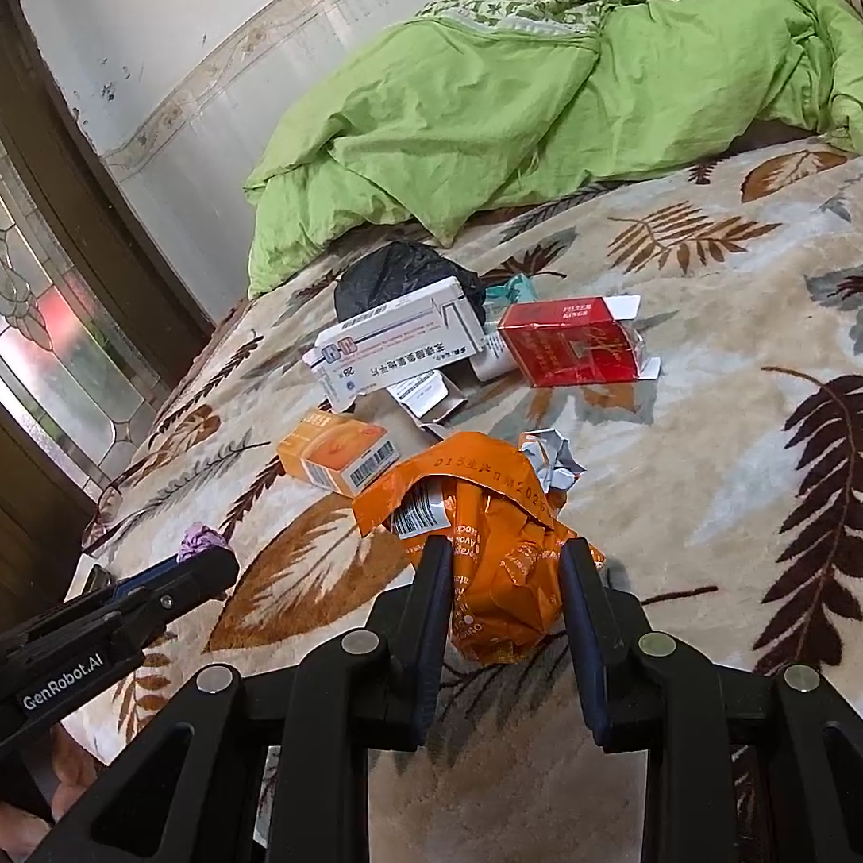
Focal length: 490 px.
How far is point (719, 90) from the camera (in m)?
0.439
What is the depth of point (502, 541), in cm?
11.6
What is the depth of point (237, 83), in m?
0.761
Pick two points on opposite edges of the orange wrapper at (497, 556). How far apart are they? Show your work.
Physical size ≈ 5.8 cm
Edge pixels: (413, 457), (553, 623)
Apparent size = sqrt((553 - 413)^2 + (623 - 457)^2) = 217 px
